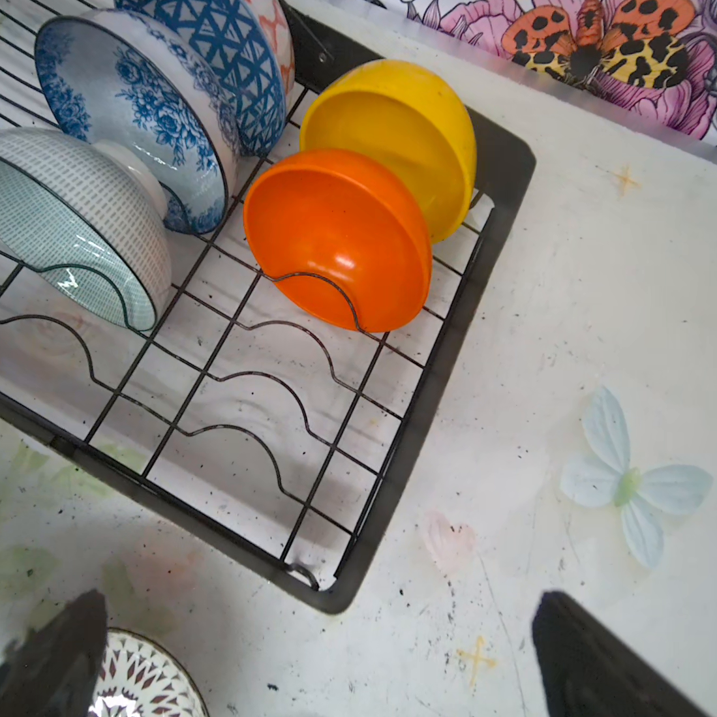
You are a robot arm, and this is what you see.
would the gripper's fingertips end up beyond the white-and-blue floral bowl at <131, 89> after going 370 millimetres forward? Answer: Yes
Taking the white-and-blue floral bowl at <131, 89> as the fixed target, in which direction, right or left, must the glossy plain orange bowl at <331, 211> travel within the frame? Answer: Left
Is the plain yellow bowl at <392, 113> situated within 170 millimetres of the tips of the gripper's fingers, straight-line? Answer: No
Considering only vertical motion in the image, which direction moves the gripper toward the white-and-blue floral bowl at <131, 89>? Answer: Up
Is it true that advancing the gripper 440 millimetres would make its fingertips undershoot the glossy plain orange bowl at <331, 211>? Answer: No
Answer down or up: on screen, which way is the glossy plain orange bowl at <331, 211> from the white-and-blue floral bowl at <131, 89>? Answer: Down
